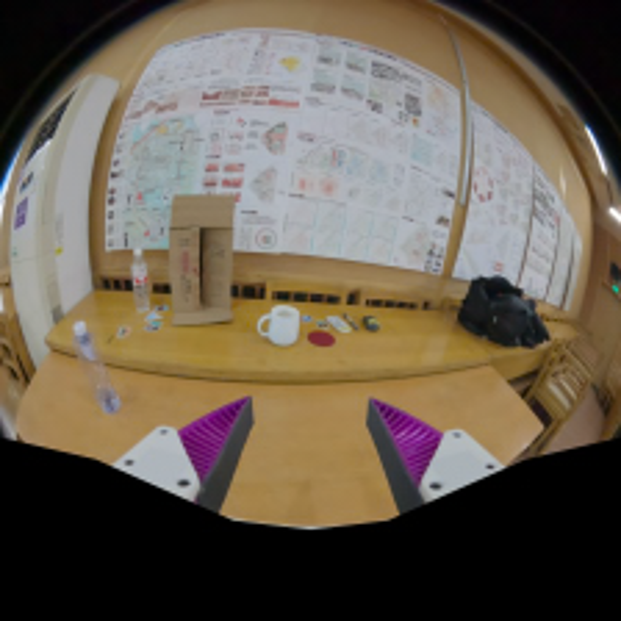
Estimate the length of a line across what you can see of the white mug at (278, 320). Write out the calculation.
Real size: about 11.4 cm
Edge pixels: (278, 306), (278, 345)
Size in pixels = 345 - 306 = 39 px
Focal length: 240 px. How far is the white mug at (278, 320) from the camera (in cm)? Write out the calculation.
Depth = focal length * real size / size in pixels = 240 * 11.4 / 39 = 70.2 cm
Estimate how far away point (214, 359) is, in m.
0.601
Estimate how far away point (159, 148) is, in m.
0.663
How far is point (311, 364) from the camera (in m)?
0.654
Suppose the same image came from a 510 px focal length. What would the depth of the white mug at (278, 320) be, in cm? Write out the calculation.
Depth = focal length * real size / size in pixels = 510 * 11.4 / 39 = 149.1 cm
